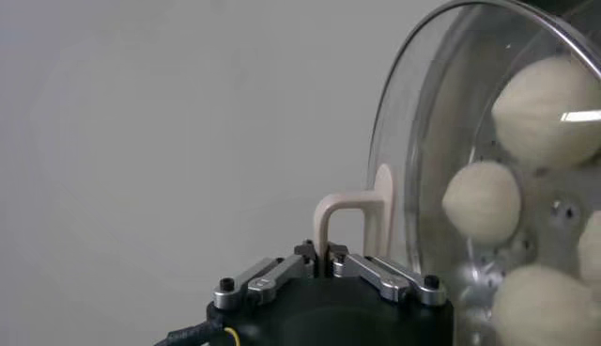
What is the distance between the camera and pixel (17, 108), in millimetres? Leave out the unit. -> 543
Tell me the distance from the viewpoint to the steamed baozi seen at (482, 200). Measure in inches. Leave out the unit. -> 10.8
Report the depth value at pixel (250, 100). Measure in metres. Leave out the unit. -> 0.529
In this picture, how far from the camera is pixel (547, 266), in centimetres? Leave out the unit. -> 23.7
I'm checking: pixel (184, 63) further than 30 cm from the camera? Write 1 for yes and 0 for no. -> 1
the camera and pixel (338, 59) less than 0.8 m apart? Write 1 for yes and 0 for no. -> 1
